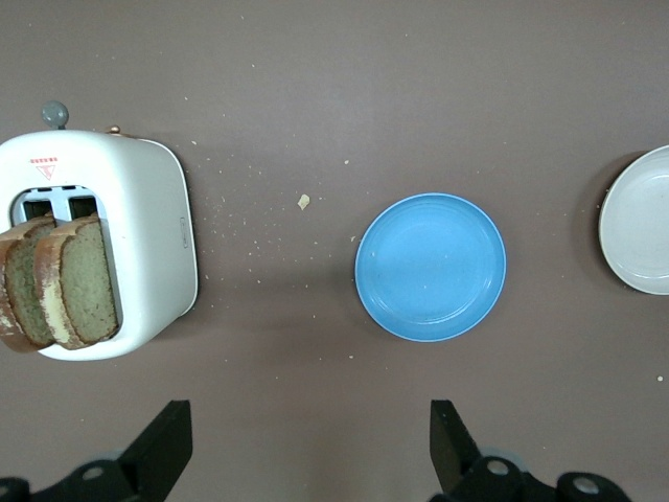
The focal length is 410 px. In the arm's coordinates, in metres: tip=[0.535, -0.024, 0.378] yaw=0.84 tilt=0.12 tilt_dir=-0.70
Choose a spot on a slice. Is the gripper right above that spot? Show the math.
Slice: pixel (73, 282)
Spot straight below the gripper: (329, 243)
Gap right in the image ≈ -0.206 m
Gap up in the image ≈ 0.011 m, after correcting for the viewing angle (in raw pixels, the point is below the landing spot)
Image right, in the arm's axes = (cos(yaw), sin(yaw)) = (cos(0.84), sin(0.84)) = (0.667, 0.745)
Image up, in the arm's axes = (-sin(yaw), cos(yaw)) = (-0.745, 0.667)
Move = gap right × image right + gap up × image up = -0.206 × (0.667, 0.745) + 0.011 × (-0.745, 0.667) = (-0.146, -0.146) m
Goal = tip + move = (0.535, -0.024) + (-0.146, -0.146) = (0.389, -0.170) m
Distance to move = √((-0.146)² + (-0.146)²) = 0.206 m
Lined up (within 0.02 m)? 0.206 ≥ 0.02, so no
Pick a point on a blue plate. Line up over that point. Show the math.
Blue plate: pixel (431, 261)
Spot straight below the gripper: (329, 243)
Gap right in the image ≈ 0.137 m
Gap up in the image ≈ -0.027 m
Image right, in the arm's axes = (cos(yaw), sin(yaw)) = (cos(0.84), sin(0.84)) = (0.667, 0.745)
Image up, in the arm's axes = (-sin(yaw), cos(yaw)) = (-0.745, 0.667)
Move = gap right × image right + gap up × image up = 0.137 × (0.667, 0.745) + (-0.027) × (-0.745, 0.667) = (0.111, 0.084) m
Goal = tip + move = (0.535, -0.024) + (0.111, 0.084) = (0.646, 0.060) m
Distance to move = √(0.111² + 0.084²) = 0.139 m
Lined up to begin with (within 0.02 m)? 0.139 ≥ 0.02, so no
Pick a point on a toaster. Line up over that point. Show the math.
Toaster: pixel (68, 173)
Spot straight below the gripper: (329, 243)
Gap right in the image ≈ -0.231 m
Gap up in the image ≈ 0.099 m
Image right, in the arm's axes = (cos(yaw), sin(yaw)) = (cos(0.84), sin(0.84)) = (0.667, 0.745)
Image up, in the arm's axes = (-sin(yaw), cos(yaw)) = (-0.745, 0.667)
Move = gap right × image right + gap up × image up = -0.231 × (0.667, 0.745) + 0.099 × (-0.745, 0.667) = (-0.228, -0.106) m
Goal = tip + move = (0.535, -0.024) + (-0.228, -0.106) = (0.307, -0.130) m
Distance to move = √((-0.228)² + (-0.106)²) = 0.251 m
Lined up to begin with (within 0.02 m)? 0.251 ≥ 0.02, so no
